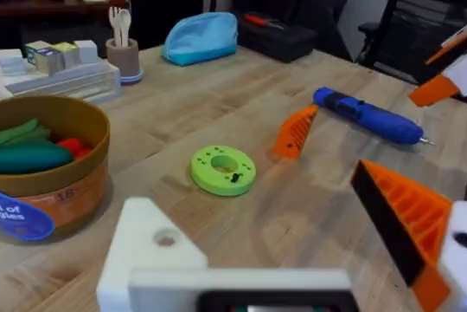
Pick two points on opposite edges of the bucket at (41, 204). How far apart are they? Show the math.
Actual size ≈ 15.3 cm
Edges: (28, 96), (28, 240)
Size in the image = 240 - 96 = 144 px
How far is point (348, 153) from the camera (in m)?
0.53
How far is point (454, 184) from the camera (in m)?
0.50
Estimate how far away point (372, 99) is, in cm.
72.4
